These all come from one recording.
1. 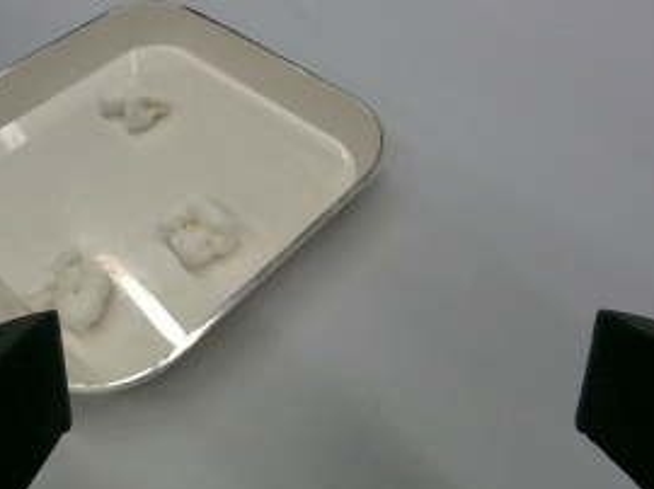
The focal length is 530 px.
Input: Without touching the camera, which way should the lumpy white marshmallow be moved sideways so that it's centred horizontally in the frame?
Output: Right
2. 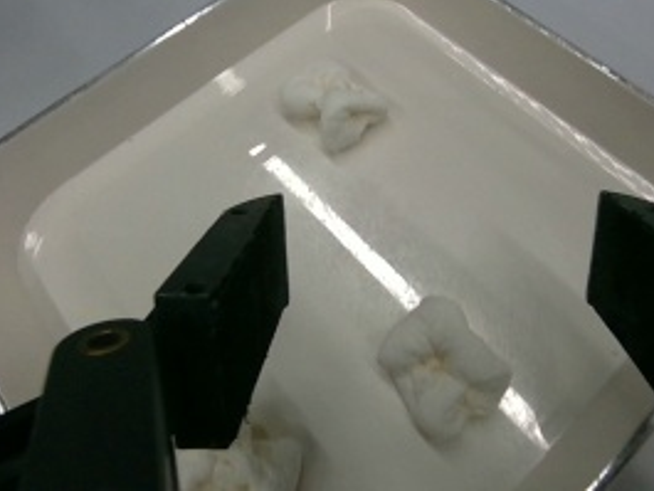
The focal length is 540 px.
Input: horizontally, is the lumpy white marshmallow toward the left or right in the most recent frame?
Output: Right
